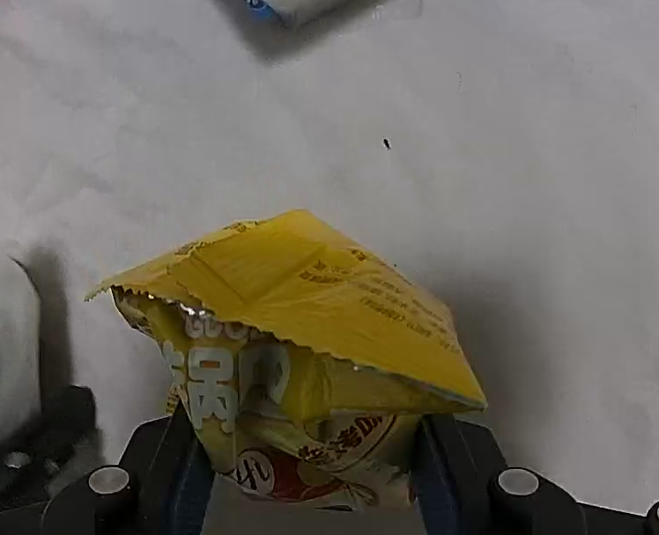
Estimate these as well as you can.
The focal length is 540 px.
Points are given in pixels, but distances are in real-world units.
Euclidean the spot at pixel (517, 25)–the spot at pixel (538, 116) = 1.1 in
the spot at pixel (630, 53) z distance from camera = 5.2 in
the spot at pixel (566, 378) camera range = 5.8 in
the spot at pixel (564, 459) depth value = 5.9 in
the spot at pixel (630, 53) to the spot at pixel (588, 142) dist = 1.2 in
